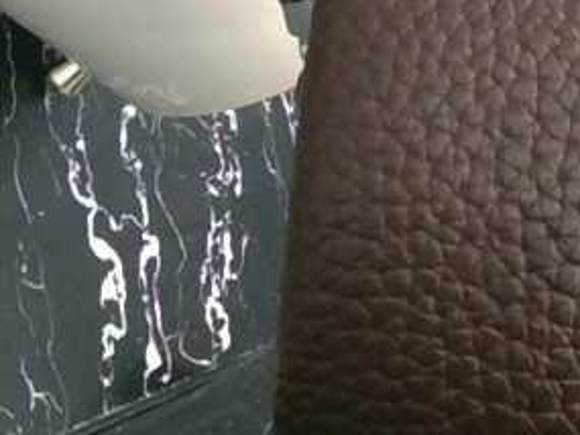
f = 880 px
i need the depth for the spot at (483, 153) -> 7.2 cm.
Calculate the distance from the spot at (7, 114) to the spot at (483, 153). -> 52.8 cm.
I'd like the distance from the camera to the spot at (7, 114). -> 56.4 cm.
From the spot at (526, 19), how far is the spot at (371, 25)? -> 1.3 cm.
